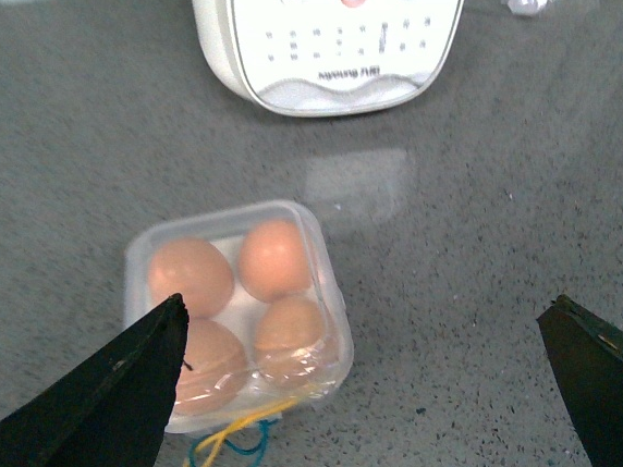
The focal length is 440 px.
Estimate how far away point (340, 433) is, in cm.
21.9
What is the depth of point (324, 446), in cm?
21.5
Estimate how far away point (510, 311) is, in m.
0.260
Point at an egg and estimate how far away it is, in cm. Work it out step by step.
Pixel: (186, 267)
Edge pixels: (148, 277), (233, 277)
Span in pixels = 233 − 148 = 85 px
Actual span ≈ 4.0 cm
Distance from the camera = focal length × actual span / span in pixels = 440 × 4.0 / 85 = 20.7 cm
